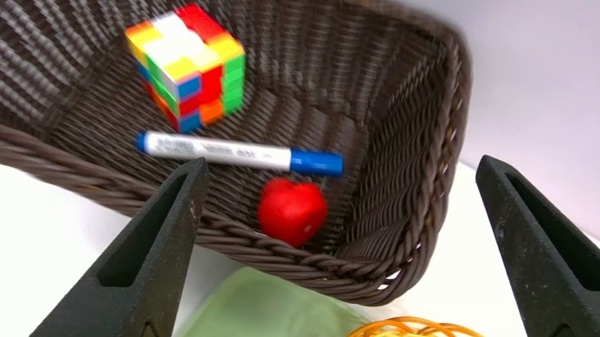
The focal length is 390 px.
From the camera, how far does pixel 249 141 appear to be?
0.988 feet

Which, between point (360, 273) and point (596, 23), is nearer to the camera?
point (360, 273)

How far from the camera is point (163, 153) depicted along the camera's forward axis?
27.1 centimetres

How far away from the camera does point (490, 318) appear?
10.32 inches

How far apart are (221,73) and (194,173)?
0.169m

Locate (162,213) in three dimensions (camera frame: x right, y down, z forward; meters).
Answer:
(-0.035, 0.012, 0.098)

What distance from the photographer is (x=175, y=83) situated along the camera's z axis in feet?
0.808

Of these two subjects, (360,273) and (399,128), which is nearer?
(360,273)

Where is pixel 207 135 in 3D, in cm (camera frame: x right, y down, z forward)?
(-7.1, -2.5, 29.7)

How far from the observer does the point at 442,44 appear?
0.247 meters

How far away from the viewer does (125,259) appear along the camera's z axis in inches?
3.27

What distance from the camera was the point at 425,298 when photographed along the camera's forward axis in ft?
0.865

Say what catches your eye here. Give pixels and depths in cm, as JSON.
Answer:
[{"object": "puzzle cube", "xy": [189, 64], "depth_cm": 25.2}, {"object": "small red duck", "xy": [291, 210], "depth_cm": 24.3}]

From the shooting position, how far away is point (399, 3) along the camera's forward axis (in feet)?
0.835

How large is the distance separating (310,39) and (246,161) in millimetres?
106

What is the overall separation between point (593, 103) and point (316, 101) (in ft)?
0.634

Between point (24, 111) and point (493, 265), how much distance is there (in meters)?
0.349
